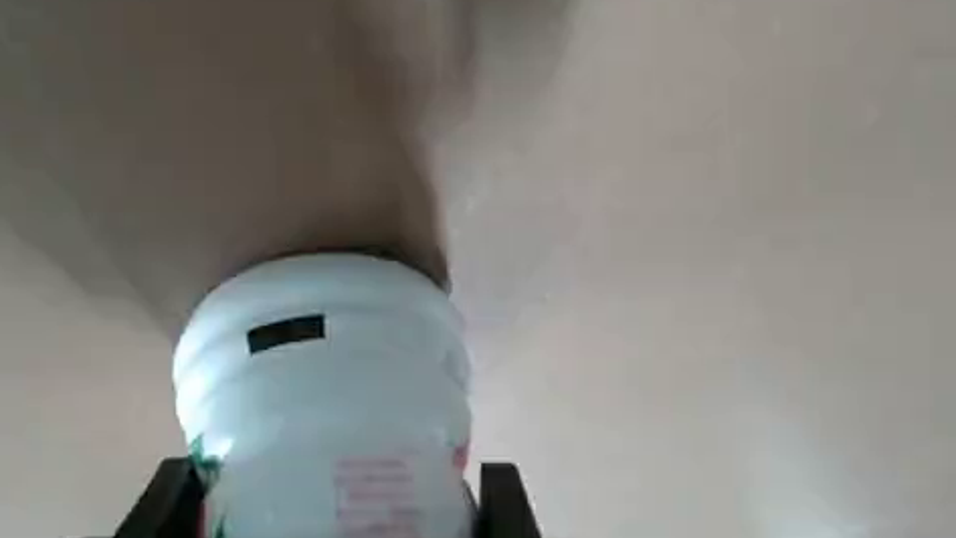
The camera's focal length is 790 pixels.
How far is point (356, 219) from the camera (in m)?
0.147
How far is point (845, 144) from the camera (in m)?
0.150
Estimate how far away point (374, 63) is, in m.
0.116
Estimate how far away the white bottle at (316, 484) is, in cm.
13.1
